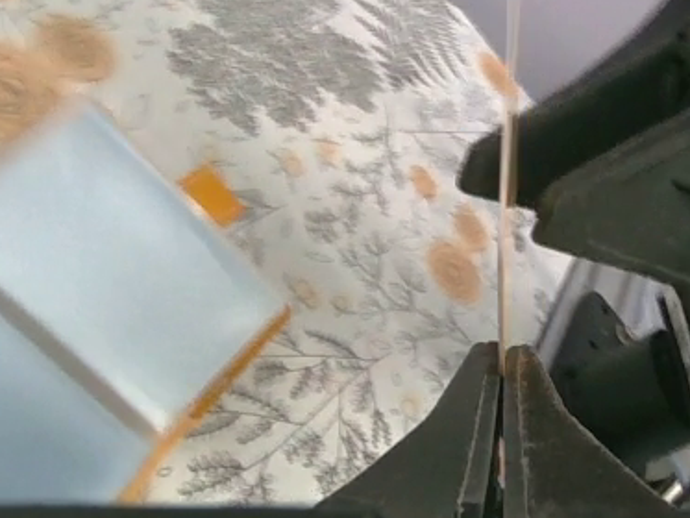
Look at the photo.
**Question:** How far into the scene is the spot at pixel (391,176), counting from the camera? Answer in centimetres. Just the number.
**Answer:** 42.8

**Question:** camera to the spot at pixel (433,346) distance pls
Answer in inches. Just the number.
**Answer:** 15.1

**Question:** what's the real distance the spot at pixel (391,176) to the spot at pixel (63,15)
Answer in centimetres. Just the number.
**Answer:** 16.8

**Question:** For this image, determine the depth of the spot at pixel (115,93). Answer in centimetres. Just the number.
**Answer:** 33.5

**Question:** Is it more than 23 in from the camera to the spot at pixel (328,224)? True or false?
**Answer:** False.

